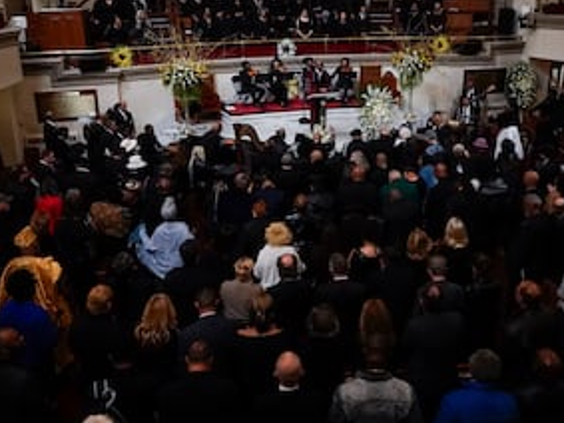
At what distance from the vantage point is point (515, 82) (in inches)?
503

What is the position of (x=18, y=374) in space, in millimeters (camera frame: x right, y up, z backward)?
(-1324, -805, -2974)

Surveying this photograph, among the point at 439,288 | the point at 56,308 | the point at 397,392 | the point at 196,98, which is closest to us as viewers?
the point at 397,392

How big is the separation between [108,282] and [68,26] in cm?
832

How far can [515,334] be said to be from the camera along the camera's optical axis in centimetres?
340

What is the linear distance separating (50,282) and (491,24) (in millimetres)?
12703

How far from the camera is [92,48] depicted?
35.7 feet

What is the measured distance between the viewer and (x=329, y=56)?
12.4m

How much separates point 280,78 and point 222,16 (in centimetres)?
214

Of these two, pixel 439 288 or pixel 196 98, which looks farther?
pixel 196 98

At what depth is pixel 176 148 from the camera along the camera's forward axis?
752 centimetres

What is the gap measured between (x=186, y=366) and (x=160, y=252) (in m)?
1.90

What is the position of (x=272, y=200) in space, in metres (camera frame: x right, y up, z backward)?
(-0.09, 0.12, -5.37)

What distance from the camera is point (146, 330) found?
10.3 ft

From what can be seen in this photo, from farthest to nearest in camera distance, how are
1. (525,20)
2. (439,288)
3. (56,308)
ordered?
1. (525,20)
2. (56,308)
3. (439,288)

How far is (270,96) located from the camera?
11757mm

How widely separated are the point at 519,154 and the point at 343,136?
4558mm

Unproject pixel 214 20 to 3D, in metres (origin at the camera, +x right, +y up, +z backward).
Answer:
(-1.52, 4.33, -12.29)

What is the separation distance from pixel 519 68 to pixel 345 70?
434cm

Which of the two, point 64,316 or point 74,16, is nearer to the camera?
point 64,316

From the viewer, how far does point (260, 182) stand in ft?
19.0

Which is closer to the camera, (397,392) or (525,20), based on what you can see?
(397,392)

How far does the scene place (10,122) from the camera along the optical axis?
9.93m
